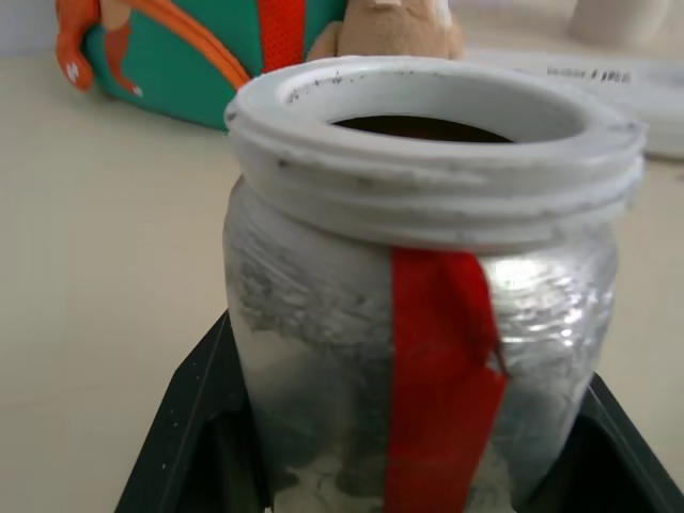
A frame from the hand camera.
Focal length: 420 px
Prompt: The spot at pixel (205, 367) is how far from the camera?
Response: 6.6cm.

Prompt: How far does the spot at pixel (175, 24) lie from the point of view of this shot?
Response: 22.2cm.

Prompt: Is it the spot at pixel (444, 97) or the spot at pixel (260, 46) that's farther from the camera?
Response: The spot at pixel (260, 46).

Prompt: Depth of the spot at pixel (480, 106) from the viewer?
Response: 6.8cm.

